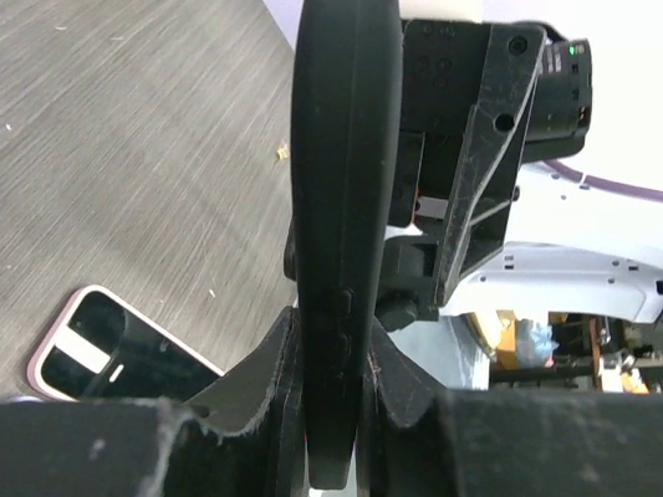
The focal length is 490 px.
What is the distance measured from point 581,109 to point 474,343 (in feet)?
2.50

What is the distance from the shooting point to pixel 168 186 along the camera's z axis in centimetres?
41.6

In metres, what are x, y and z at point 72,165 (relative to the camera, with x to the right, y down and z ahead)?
(-0.183, -0.058, 0.347)

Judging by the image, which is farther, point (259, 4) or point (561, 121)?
point (259, 4)

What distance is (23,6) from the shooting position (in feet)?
1.12

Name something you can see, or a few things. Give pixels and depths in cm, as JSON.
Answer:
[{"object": "phone", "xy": [142, 355], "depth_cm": 35.0}]

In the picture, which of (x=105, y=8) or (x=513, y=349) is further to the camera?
(x=513, y=349)

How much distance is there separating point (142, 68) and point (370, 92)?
41.5 cm

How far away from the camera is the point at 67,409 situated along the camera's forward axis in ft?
0.11

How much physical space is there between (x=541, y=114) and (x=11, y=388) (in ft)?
1.14

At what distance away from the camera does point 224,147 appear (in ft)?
1.59

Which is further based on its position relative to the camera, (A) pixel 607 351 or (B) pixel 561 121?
(A) pixel 607 351

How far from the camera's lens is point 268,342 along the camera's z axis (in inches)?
4.32

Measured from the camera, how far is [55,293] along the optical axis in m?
0.32

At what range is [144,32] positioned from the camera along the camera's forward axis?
428 millimetres

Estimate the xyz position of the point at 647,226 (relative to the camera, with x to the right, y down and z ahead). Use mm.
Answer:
(230, -16, 348)

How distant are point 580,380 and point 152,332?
3439 millimetres

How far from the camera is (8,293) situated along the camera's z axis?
11.60 inches
